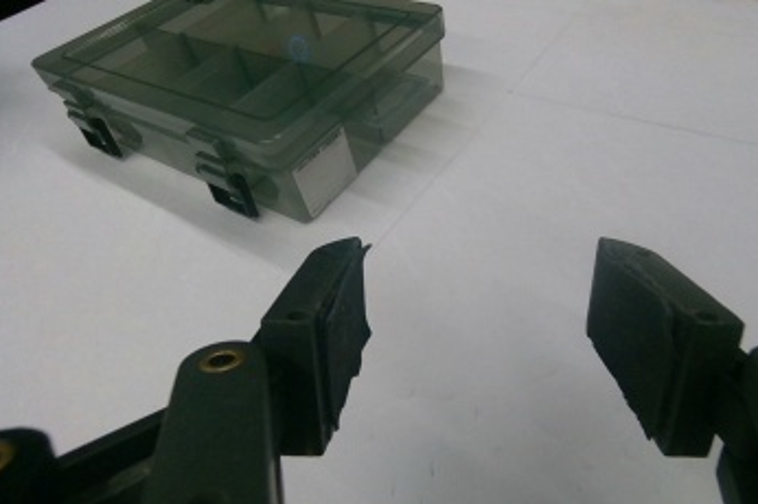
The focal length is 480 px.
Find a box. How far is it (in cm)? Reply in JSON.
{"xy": [261, 93], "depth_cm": 22.6}
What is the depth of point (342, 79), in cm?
21.0
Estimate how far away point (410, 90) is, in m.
0.251
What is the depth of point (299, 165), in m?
0.200
